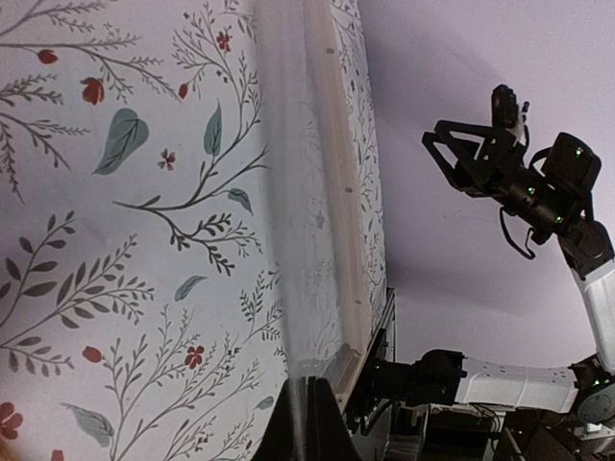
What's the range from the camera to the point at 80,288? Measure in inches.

4.0

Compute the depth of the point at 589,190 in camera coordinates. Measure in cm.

29.1

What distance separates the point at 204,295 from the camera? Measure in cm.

16.7

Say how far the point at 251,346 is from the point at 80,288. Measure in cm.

12.8

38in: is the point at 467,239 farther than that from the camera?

no

